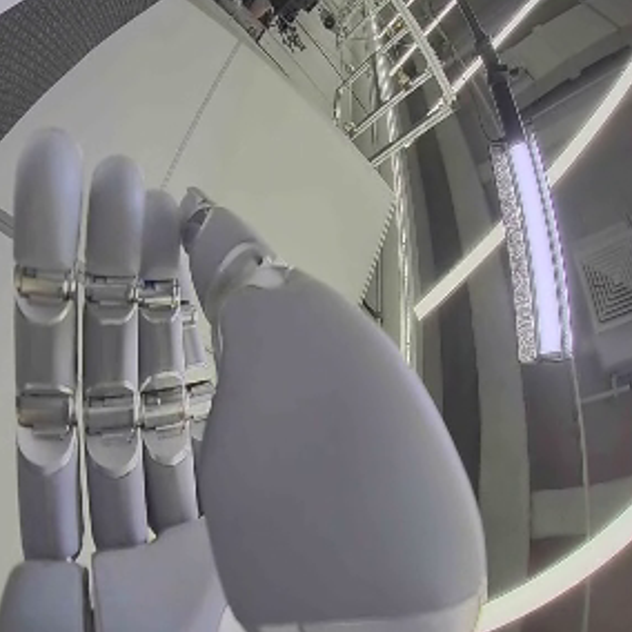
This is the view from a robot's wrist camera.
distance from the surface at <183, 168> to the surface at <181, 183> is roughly 5.3 centimetres
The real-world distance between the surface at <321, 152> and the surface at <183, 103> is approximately 62.4 centimetres.
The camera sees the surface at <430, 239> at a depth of 274.6 centimetres.
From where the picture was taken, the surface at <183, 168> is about 101.8 centimetres away.
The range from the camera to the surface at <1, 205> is 54.6 centimetres.
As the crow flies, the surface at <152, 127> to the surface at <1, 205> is 59.0 centimetres.
